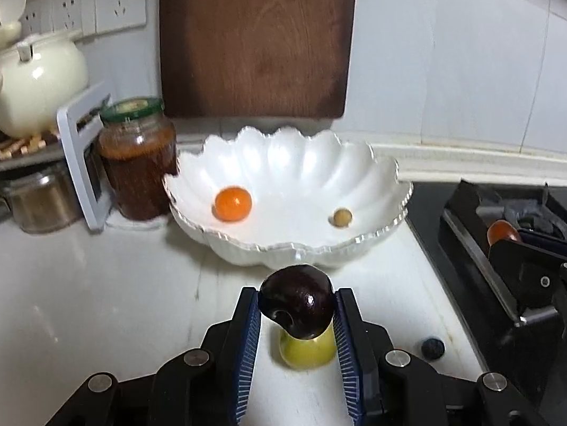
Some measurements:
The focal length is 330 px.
> Someone behind the camera is looking at the dark purple plum. Which way should they turn their head to see the green lid, left or right?
left
> Where would the green lid land, top or bottom, once the image is given a quarter-turn clockwise?
top
> If this were one lens of a stereo pair, which would show the smaller disparity between left and right images: the dark purple plum or the small tan round fruit at (341, 217)?
the small tan round fruit
> Considering only the yellow-green round fruit at (308, 349) and the green lid, is the green lid in the background or the foreground?
the background
